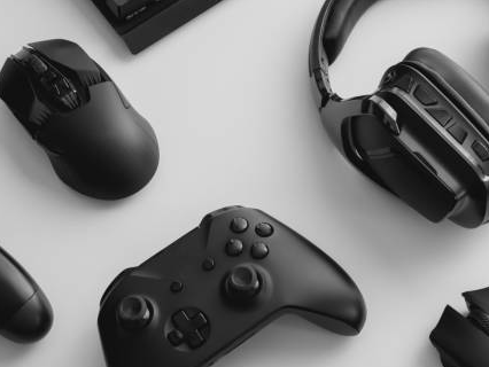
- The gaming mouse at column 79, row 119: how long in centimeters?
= 11.2
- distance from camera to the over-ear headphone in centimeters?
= 66.0
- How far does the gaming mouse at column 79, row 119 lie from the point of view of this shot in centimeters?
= 67.9
